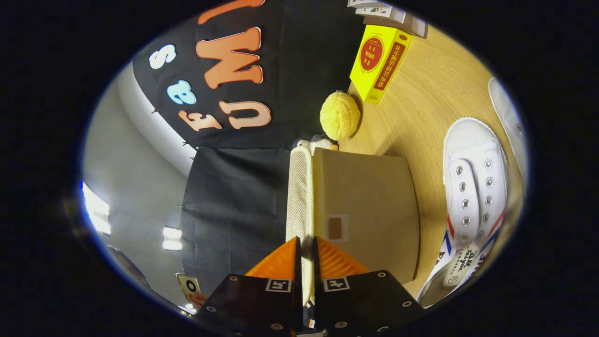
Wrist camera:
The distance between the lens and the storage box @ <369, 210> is 17.8 cm.
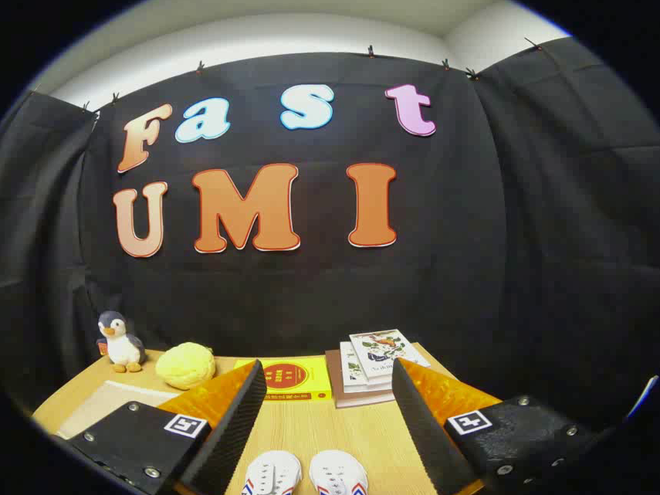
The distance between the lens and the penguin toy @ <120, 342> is 49.9 cm.
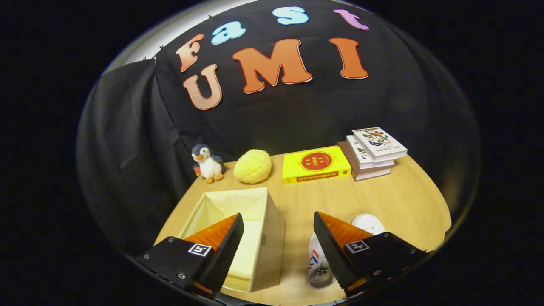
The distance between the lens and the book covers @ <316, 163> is 51.4 cm.
